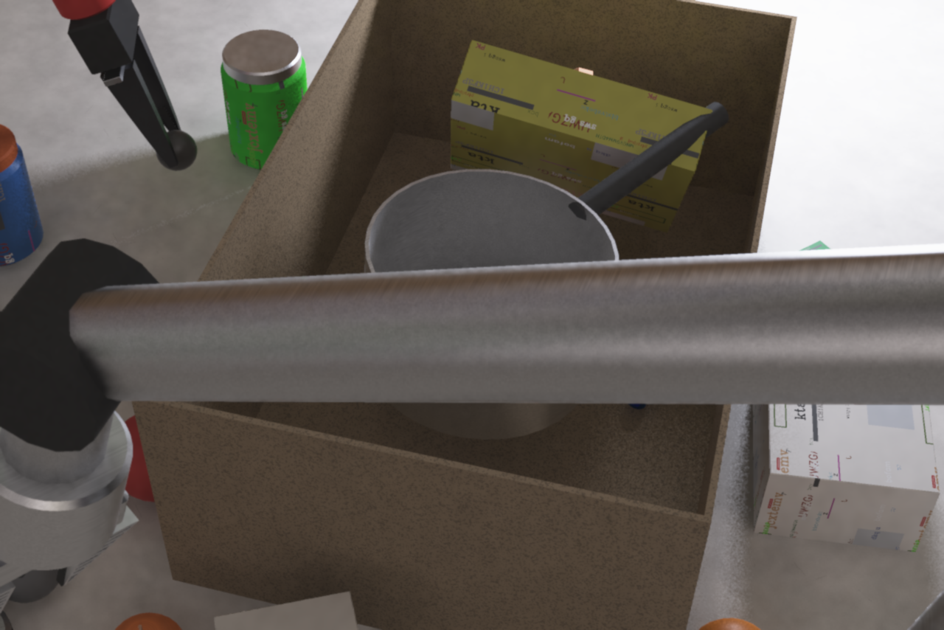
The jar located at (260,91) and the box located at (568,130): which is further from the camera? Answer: It would be the jar.
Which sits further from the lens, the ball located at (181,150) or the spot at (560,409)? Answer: The ball located at (181,150) is more distant.
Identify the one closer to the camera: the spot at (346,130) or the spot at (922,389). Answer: The closer one is the spot at (922,389).
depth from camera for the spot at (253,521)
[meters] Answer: Looks like 1.04 m.
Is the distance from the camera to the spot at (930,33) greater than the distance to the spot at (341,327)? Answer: yes
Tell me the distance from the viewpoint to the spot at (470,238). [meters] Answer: Approximately 1.22 m.
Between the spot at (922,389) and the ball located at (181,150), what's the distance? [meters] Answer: Around 1.04 m.
